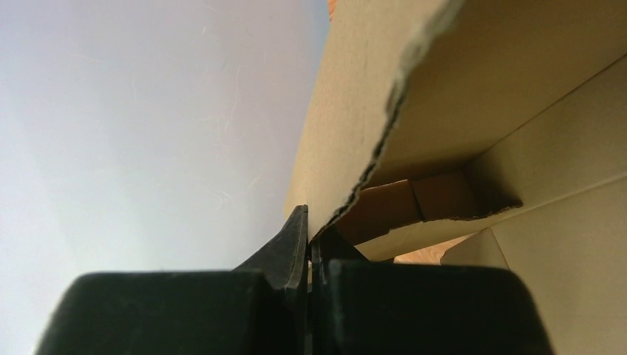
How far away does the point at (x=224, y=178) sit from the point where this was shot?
60.7cm
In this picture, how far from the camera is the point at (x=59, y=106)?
51.5cm
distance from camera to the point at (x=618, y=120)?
17.8cm
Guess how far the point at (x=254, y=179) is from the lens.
62.3cm
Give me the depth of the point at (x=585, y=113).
19.2cm
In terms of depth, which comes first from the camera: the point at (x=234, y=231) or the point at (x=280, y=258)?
The point at (x=280, y=258)
